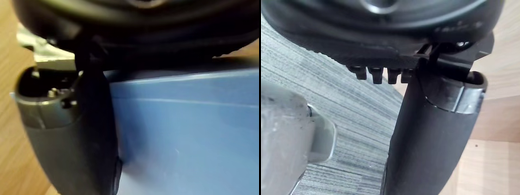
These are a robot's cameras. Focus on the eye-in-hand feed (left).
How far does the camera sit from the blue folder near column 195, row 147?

62 mm.

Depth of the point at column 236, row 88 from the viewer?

45 mm.

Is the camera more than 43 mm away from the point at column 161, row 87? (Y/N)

Y.

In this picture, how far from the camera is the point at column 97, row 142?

64 mm.

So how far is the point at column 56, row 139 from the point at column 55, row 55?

32 mm.

